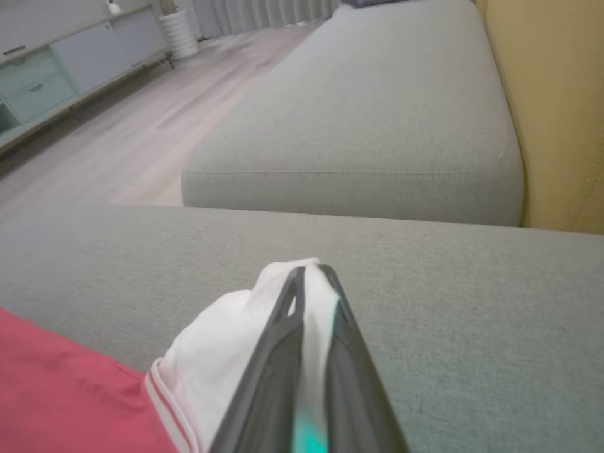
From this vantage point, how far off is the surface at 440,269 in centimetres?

Roughly 23.5 centimetres.

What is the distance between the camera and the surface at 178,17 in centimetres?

I'd estimate 292.3 centimetres.

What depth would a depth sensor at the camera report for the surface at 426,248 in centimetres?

It's roughly 25.7 centimetres from the lens.

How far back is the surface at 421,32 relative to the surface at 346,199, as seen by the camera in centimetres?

35.1 centimetres.

